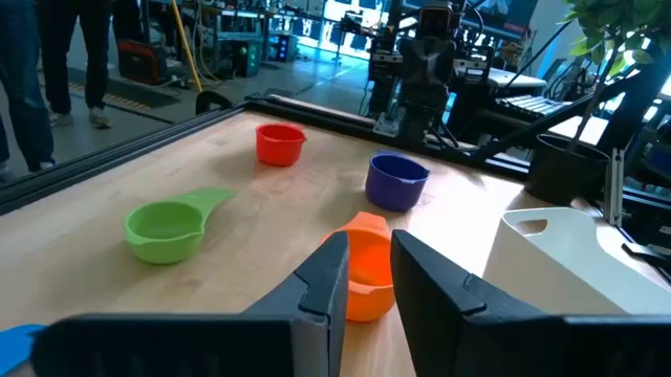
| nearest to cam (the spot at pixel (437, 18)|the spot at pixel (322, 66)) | spot at pixel (437, 18) |
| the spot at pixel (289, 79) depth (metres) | 3.95 |
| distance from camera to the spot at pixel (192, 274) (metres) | 0.29 |
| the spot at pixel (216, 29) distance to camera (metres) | 3.50 |
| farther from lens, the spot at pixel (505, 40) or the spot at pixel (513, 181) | spot at pixel (505, 40) |
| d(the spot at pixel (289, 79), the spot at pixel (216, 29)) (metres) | 0.91 |
